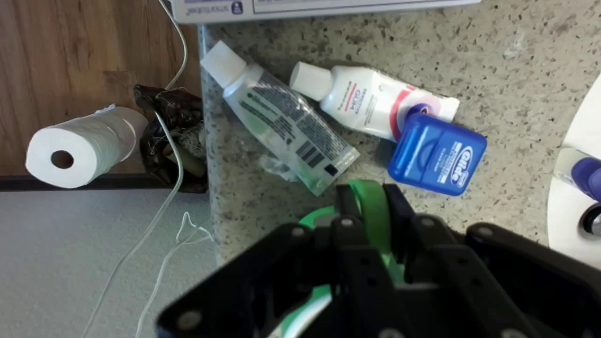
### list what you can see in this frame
Two small tubes with white caps, a blue Glide floss container, a green item at the black gripper, part of a box, a white paper roll, a black plastic bag, white cables, a speckled countertop, and part of a white object with small items on it at the right.

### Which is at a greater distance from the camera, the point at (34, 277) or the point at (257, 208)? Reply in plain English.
Depth comparison of the point at (34, 277) and the point at (257, 208): the farther is the point at (34, 277).

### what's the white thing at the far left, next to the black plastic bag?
It's a roll of white paper, like paper towels or toilet paper.

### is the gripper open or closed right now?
It looks closed around something green.

